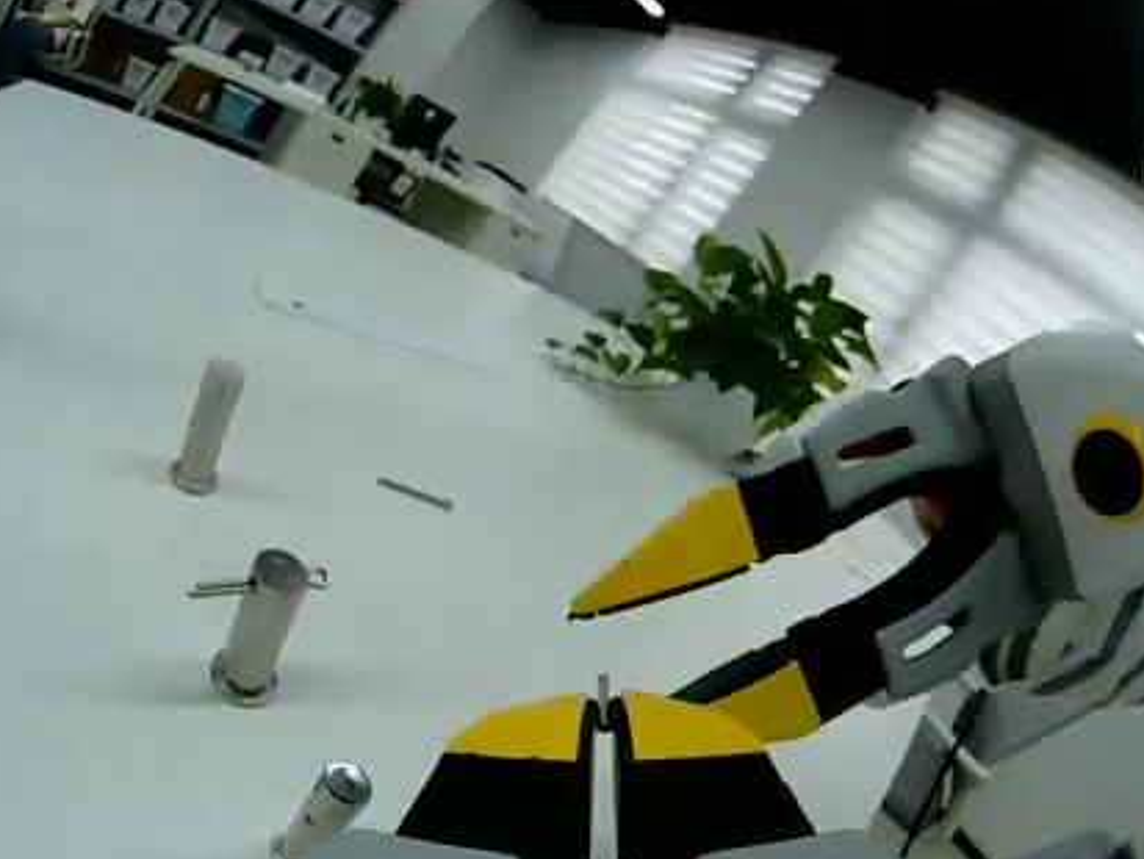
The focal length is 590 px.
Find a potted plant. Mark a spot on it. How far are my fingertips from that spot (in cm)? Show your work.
Where the fingertips would meet: at (610, 713), depth: about 11.6 cm
Potted plant: at (760, 342), depth: about 89.3 cm
Ahead = object depth - fingertip depth = 89.3 - 11.6 = 77.7 cm
Right of the fingertips: about 25.8 cm
Down from the fingertips: about -21.0 cm
Straight-line distance = sqrt(ahead^2 + right^2 + down^2) = sqrt(77.7^2 + 25.8^2 + (-21.0)^2) = 84.5 cm
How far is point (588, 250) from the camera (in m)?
1.503
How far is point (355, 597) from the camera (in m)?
0.259
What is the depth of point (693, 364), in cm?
87.1
